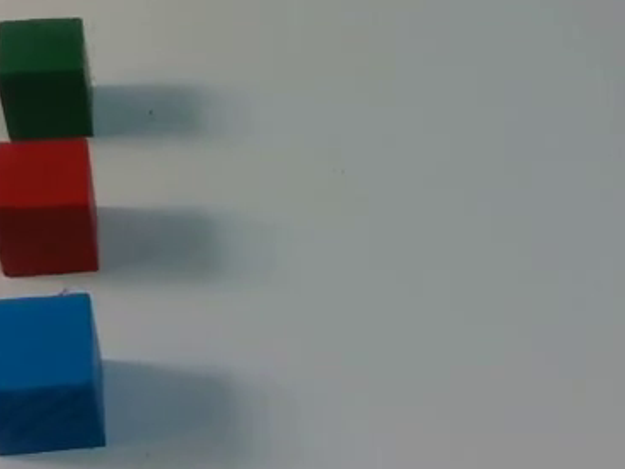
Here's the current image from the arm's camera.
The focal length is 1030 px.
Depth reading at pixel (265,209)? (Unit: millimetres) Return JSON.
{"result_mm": 566}
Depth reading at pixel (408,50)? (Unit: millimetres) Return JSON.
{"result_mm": 680}
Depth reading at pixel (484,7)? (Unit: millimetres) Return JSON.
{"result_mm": 716}
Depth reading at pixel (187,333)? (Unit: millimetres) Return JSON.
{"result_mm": 500}
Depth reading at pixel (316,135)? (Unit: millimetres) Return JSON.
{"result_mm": 615}
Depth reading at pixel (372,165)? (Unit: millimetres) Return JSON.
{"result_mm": 598}
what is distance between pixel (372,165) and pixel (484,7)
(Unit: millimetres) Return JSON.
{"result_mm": 182}
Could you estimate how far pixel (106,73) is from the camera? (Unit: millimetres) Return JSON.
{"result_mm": 643}
